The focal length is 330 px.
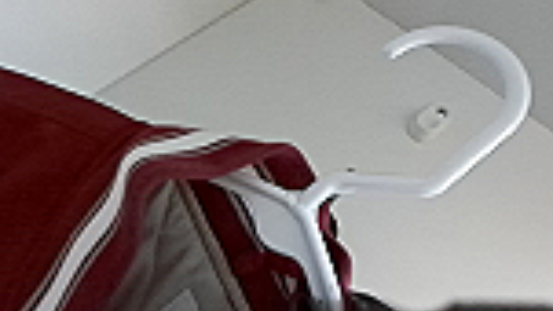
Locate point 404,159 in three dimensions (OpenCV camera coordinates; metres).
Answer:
(0.126, 0.004, 0.328)

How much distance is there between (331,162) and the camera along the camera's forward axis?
325 millimetres

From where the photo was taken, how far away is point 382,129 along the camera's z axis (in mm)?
340

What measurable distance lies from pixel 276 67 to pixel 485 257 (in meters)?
0.272

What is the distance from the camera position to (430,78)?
36.1 centimetres

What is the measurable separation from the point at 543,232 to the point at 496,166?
0.069 m

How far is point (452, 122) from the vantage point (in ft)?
1.125

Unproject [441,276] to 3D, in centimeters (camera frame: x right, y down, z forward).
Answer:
(14.1, 10.4, 28.4)

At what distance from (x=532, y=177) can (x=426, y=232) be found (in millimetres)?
122

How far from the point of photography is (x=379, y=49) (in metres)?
0.379

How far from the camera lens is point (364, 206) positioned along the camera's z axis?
0.307 meters

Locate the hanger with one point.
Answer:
[463,166]

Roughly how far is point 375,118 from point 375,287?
165 millimetres

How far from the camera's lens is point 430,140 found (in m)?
0.335

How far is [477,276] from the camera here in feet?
0.933
